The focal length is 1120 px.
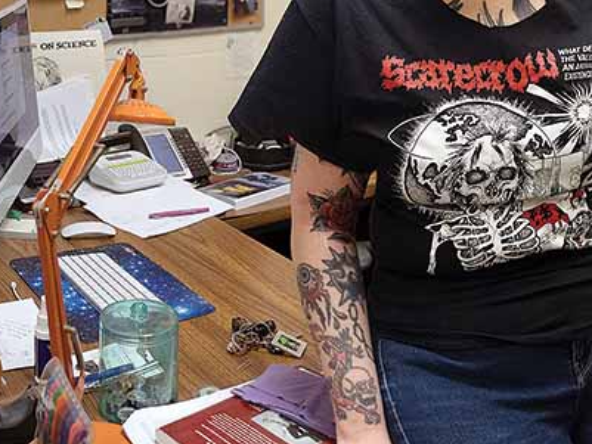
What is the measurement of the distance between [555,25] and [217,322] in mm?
742

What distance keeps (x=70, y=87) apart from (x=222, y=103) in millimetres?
540

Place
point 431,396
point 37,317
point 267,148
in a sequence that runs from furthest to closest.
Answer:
1. point 267,148
2. point 37,317
3. point 431,396

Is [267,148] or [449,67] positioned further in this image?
[267,148]

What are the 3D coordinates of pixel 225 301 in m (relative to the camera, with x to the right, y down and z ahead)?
(-0.12, 0.14, 1.93)

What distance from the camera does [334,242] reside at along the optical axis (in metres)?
1.43

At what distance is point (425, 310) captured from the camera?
1.38 metres

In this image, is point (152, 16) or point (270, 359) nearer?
point (270, 359)

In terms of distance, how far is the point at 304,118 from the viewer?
1385 mm

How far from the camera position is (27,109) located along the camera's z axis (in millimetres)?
2532

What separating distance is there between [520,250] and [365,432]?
288mm

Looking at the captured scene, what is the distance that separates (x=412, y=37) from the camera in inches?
53.4

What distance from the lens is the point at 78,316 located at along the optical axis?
72.0 inches

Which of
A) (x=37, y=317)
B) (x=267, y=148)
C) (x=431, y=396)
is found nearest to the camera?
(x=431, y=396)

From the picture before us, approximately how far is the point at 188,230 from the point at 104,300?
0.50 metres

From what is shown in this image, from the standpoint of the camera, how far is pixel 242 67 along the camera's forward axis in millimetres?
3284

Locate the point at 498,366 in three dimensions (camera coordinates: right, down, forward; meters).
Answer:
(0.24, 0.17, 1.35)

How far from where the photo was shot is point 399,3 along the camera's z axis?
4.52ft

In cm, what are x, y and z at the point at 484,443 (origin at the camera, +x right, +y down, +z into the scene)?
(22, 25, 131)

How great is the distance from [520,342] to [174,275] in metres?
0.87

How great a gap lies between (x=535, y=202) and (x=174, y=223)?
118cm

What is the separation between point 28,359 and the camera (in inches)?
65.8

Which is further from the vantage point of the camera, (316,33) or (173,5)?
(173,5)
